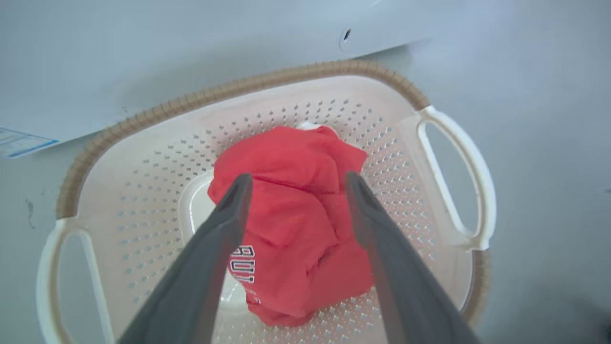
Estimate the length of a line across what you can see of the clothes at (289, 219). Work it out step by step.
Physical size ≈ 20.5 cm
Edge pixels: (285, 126), (294, 326)
Size in the image = √((294 - 285)² + (326 - 126)²) = 200 px
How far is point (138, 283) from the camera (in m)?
0.199
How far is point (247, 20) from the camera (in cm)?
20.0
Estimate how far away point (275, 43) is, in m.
0.240
